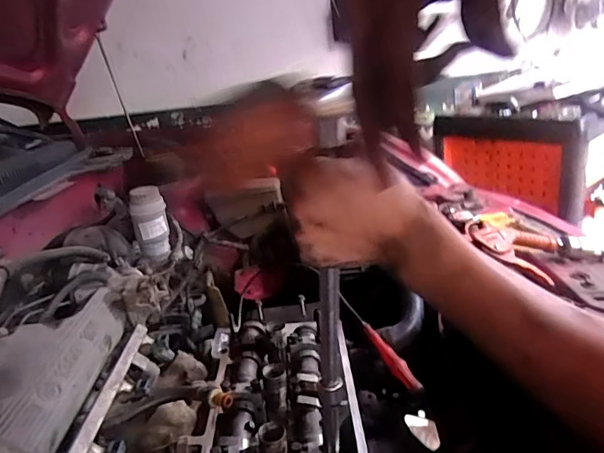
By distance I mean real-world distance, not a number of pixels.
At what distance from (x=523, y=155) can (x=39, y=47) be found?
1.203 metres

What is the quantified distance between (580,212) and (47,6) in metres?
1.321

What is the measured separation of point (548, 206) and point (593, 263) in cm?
92.5

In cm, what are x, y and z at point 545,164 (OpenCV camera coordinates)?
(68.8, -17.5, 135.0)

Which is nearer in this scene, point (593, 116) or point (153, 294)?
point (153, 294)

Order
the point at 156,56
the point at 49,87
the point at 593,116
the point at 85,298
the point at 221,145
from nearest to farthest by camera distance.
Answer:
the point at 85,298 → the point at 49,87 → the point at 221,145 → the point at 593,116 → the point at 156,56

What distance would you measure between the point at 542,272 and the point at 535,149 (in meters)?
0.879

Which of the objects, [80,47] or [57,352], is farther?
[80,47]

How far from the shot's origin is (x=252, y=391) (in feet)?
1.702

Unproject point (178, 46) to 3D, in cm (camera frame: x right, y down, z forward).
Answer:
(-47.0, -68.7, 182.6)

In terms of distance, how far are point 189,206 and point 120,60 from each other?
101.0 cm

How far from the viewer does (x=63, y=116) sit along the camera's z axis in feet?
3.474

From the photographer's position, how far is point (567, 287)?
534 mm

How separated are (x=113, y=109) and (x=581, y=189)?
170.9cm

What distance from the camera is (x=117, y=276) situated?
2.097 ft

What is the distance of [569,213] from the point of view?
1297mm

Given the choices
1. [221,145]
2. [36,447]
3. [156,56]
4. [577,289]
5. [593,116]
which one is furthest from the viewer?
[156,56]

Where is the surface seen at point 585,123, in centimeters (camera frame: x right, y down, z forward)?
(73.9, -26.9, 124.8)

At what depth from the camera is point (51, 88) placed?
925 millimetres

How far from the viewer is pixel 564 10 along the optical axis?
6.053 ft

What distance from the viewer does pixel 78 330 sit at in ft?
1.755

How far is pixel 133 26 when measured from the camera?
1609mm
